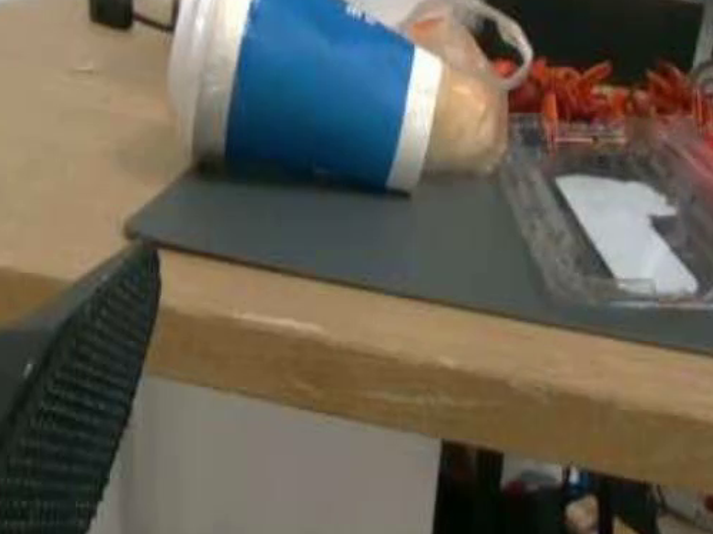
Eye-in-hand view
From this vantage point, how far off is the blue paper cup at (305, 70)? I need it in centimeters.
31.4 cm.
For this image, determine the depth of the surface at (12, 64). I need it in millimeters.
480 mm.
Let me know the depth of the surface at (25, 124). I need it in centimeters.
37.6 cm.
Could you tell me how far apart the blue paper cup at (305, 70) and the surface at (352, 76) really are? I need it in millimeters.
22 mm.
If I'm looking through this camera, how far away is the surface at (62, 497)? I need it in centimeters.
8.9 cm.
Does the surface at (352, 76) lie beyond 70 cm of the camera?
No.
